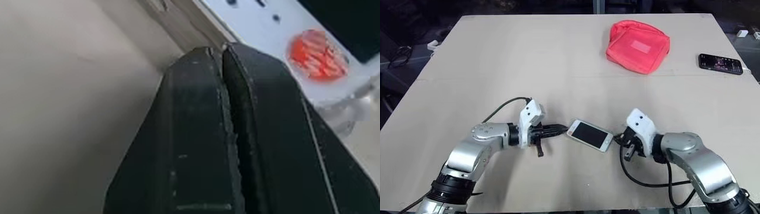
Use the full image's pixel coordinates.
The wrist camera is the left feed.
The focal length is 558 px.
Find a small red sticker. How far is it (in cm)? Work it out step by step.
Location: (318, 55)
Endpoints: (298, 35), (333, 81)
Size in the image = sqrt((333 - 298)^2 + (81 - 35)^2) = 58 px
Actual size ≈ 1.1 cm
Distance from the camera = focal length * actual size / size in the image = 558 * 1.1 / 58 = 10.6 cm
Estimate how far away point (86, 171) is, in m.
0.094
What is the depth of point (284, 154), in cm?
6.5
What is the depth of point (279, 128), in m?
0.069
